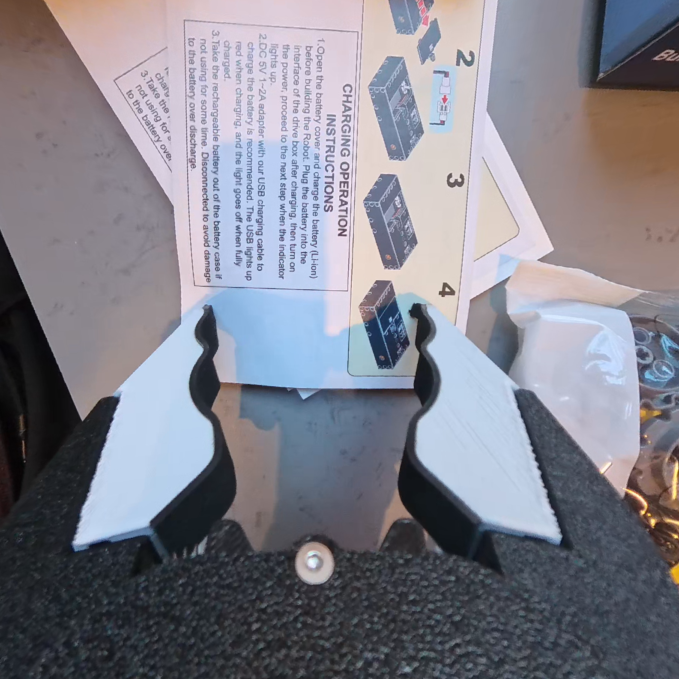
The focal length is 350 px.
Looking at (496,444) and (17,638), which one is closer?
(17,638)

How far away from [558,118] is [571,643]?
18.5cm

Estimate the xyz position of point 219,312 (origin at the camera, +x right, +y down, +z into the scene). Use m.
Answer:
(-0.053, -0.011, 0.146)

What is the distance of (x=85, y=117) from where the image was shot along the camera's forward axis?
136mm

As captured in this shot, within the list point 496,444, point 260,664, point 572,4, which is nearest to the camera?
point 260,664

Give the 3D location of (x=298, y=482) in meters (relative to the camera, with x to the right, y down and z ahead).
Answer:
(-0.021, 0.068, 0.162)

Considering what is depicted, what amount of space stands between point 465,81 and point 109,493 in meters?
0.186

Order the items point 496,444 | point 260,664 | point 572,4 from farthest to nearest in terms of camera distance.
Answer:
1. point 572,4
2. point 496,444
3. point 260,664

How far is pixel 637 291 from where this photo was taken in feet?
0.467

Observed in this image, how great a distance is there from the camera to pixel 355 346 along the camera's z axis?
0.504 ft

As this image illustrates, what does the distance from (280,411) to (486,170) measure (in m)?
0.139

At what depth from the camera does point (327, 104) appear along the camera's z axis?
0.461ft

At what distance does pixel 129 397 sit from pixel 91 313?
0.286 ft

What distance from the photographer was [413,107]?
0.477 feet

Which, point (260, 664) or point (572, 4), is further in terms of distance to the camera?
point (572, 4)

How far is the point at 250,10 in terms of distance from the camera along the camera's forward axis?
0.436 ft

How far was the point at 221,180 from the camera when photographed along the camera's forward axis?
0.140 m

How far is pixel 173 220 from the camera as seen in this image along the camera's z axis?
144 mm

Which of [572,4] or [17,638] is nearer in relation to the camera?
[17,638]

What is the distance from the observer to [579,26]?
153mm

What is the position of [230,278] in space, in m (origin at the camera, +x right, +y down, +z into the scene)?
(-0.048, -0.026, 0.145)

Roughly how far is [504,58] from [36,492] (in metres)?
0.213

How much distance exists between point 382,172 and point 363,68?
0.133 ft
